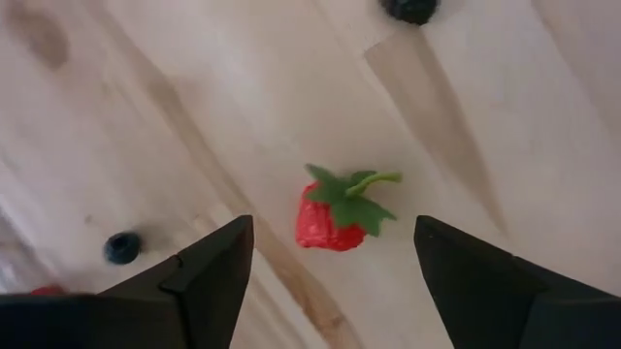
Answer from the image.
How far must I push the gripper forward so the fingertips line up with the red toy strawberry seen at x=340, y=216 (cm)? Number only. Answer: 1.7
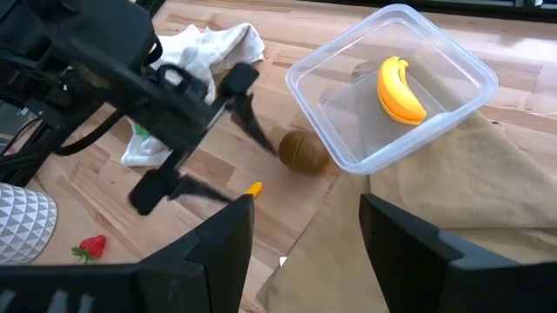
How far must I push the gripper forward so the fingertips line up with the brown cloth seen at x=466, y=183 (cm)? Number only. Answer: 17.7
